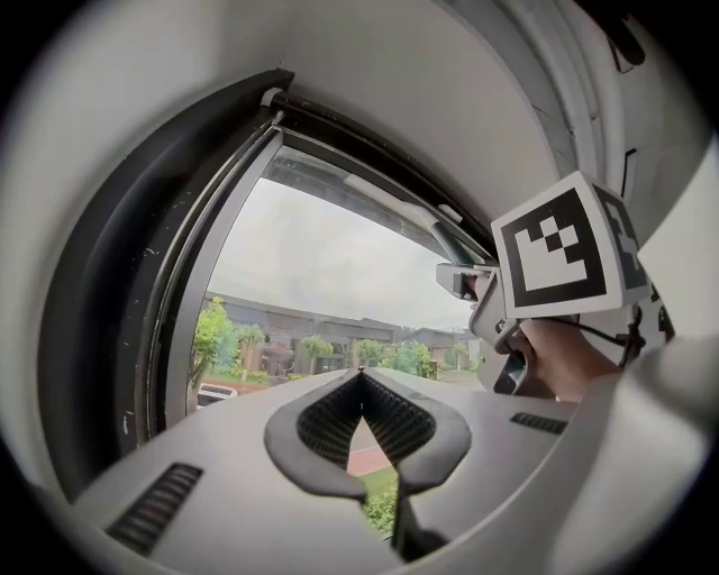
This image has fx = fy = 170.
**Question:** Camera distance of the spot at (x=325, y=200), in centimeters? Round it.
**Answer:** Somewhere near 30 centimeters.

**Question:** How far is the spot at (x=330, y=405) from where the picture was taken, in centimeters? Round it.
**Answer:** Roughly 7 centimeters from the viewpoint.

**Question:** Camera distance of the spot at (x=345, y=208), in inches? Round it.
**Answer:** It's 12 inches away.

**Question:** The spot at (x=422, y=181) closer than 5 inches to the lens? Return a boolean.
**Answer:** False

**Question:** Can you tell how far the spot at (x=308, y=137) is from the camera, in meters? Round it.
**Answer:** Looks like 0.20 meters.

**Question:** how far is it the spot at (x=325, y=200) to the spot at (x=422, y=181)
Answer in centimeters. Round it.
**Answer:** Approximately 19 centimeters.

